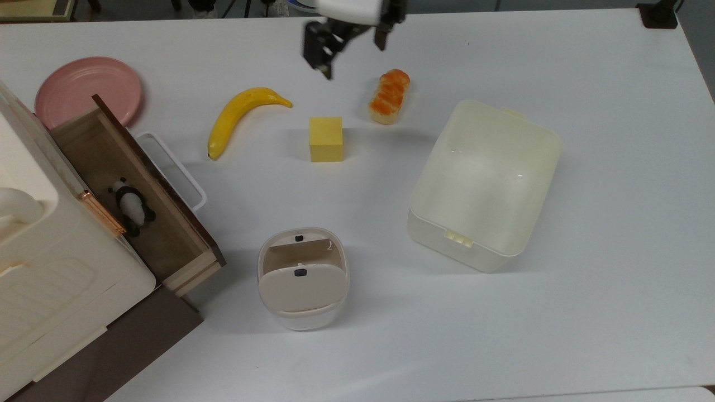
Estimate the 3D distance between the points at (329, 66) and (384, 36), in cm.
9.0
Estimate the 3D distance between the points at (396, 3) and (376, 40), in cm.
8.0
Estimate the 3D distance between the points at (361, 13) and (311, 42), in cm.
12.5
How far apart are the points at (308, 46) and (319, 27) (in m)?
0.031
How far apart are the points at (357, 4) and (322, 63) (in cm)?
16.9
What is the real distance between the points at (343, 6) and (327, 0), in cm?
1.7
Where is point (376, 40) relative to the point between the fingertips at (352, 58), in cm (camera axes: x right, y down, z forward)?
3.4, -2.7, 0.3
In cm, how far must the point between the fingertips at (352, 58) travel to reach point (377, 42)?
4.4
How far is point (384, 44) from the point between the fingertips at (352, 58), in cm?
4.8
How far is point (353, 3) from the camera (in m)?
0.495
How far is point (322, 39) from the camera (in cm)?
60.3
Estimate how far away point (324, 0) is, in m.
0.497
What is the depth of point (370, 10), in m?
0.497
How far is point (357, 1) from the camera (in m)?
0.495
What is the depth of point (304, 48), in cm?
63.3
